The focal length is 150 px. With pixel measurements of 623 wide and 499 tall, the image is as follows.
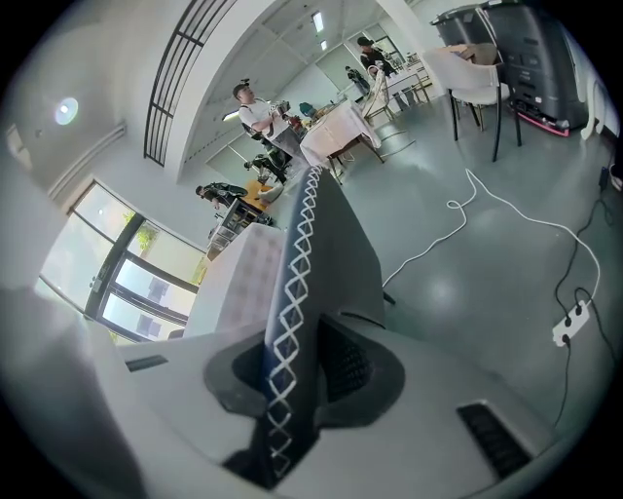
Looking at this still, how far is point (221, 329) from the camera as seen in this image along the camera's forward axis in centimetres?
32.3

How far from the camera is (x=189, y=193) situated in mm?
3267

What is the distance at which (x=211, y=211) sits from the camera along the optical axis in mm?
3694

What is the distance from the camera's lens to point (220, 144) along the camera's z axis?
13.916 feet

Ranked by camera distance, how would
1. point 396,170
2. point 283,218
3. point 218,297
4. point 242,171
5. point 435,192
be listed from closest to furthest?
point 218,297 → point 435,192 → point 396,170 → point 283,218 → point 242,171

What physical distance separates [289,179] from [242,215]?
6.561 ft

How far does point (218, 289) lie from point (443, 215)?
1.21 m

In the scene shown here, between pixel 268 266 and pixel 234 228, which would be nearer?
pixel 268 266

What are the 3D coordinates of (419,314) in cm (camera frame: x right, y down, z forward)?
(54.2, 33.4, 59.7)

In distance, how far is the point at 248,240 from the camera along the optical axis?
19.02 inches

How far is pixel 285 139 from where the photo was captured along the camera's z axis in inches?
61.94

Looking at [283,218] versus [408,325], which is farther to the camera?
[283,218]

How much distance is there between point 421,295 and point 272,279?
0.73 m

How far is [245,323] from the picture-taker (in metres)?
0.38

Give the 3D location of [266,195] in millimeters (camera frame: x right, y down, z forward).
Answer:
(-1361, -1601, 4269)

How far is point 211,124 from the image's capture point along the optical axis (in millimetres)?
2861

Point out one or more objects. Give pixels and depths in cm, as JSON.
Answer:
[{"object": "table", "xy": [243, 277], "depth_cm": 42.8}]

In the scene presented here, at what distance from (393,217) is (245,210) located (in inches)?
112.90
